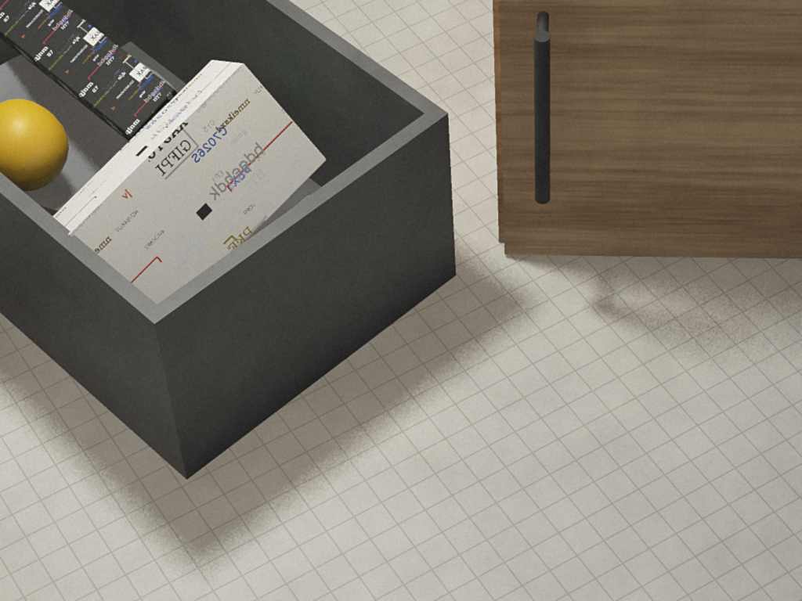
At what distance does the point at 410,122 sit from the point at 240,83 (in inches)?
4.91

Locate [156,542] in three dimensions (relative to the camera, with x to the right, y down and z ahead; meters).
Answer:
(-0.166, 0.164, 1.553)

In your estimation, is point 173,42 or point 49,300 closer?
point 49,300

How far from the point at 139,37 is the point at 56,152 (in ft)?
0.91

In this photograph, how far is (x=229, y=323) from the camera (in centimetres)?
151.5

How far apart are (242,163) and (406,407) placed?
0.696ft

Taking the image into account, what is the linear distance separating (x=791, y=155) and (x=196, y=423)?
0.45 m

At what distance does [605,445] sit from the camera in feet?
5.20

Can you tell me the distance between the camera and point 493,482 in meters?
1.57

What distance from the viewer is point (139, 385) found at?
1.55 metres

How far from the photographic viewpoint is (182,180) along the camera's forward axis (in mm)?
1534

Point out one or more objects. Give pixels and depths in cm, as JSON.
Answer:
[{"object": "box", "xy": [193, 181], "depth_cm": 153.7}]

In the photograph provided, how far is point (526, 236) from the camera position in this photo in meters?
1.68

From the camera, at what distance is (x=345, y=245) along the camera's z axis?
156.3 cm

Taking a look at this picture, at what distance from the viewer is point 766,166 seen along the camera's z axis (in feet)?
5.28

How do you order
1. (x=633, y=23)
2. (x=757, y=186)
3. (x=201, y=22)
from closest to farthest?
(x=633, y=23)
(x=757, y=186)
(x=201, y=22)

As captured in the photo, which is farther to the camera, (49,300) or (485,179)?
(485,179)

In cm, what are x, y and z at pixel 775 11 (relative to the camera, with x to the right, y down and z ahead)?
(24.5, -18.9, 149.8)
